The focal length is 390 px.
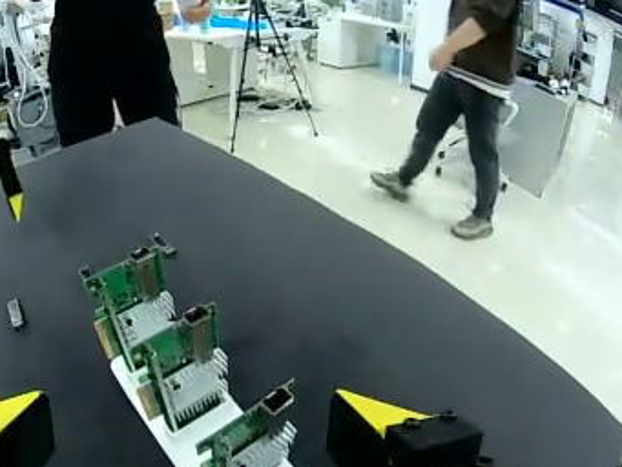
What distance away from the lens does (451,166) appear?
2.702m

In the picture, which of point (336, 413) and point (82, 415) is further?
point (82, 415)

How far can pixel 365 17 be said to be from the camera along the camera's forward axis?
4.405 m

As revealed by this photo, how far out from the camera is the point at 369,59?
506.2 cm

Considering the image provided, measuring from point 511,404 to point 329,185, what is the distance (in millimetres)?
1998

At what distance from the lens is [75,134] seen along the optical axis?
0.972m

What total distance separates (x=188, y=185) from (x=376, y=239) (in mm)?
319

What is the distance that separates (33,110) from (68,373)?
2.400 meters

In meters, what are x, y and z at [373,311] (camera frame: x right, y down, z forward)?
(0.074, 0.087, 0.438)

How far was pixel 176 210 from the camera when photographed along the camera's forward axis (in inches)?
22.09

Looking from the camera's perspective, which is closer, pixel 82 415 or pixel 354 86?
pixel 82 415

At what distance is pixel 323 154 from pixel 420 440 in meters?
2.607

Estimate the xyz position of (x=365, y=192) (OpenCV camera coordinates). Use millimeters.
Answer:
(328, -240, 2261)

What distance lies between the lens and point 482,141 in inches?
68.08

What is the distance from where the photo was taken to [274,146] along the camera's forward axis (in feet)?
8.716

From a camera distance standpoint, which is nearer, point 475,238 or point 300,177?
point 475,238

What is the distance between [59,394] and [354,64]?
5342mm

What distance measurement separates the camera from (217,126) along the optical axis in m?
2.865

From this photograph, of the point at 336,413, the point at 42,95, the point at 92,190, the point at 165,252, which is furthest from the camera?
the point at 42,95

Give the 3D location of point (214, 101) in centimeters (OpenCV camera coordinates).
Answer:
(-84.1, -124.3, 336.7)

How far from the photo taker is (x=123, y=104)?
103.0cm

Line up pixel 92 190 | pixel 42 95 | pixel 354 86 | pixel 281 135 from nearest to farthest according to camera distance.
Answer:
pixel 92 190
pixel 42 95
pixel 281 135
pixel 354 86

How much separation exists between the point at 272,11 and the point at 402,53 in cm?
217.8
